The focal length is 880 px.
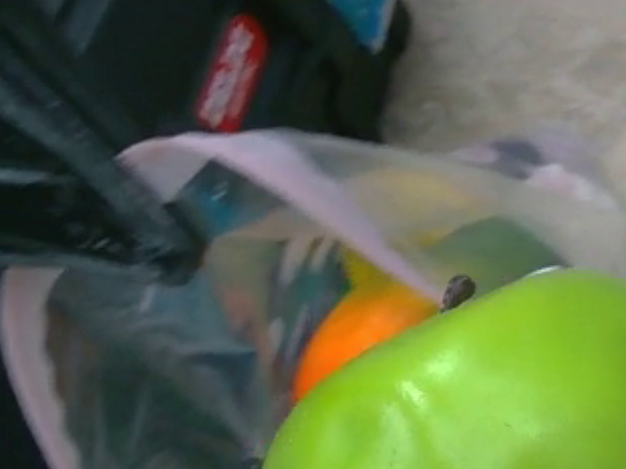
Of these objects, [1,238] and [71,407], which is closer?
[1,238]

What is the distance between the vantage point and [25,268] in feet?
0.718

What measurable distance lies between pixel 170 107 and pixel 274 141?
0.760 feet

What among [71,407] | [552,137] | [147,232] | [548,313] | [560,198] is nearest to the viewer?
[548,313]

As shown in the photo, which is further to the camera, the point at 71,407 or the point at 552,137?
the point at 552,137

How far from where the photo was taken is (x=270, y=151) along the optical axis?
20.6 cm

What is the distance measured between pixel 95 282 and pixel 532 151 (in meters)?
0.309

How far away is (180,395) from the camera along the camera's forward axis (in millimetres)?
267

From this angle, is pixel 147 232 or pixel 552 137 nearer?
pixel 147 232

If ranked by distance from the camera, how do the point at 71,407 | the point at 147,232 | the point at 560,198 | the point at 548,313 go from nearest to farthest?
the point at 548,313 → the point at 147,232 → the point at 71,407 → the point at 560,198

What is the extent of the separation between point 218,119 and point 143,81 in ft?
0.132

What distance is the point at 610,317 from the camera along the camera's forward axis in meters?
0.110

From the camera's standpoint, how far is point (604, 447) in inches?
3.85

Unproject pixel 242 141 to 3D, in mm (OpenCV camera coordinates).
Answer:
(-15, -21, 208)

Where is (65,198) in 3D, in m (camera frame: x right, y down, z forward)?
(-0.052, -0.008, 0.211)

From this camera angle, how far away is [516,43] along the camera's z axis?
57.5 cm

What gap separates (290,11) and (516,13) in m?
0.188

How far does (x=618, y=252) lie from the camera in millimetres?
400

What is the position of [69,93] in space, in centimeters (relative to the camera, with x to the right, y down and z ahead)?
(-5.0, -3.0, 20.7)

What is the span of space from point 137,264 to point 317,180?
0.046 m

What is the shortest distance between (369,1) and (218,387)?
328 mm

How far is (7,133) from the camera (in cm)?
20.3

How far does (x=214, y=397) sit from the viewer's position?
274mm
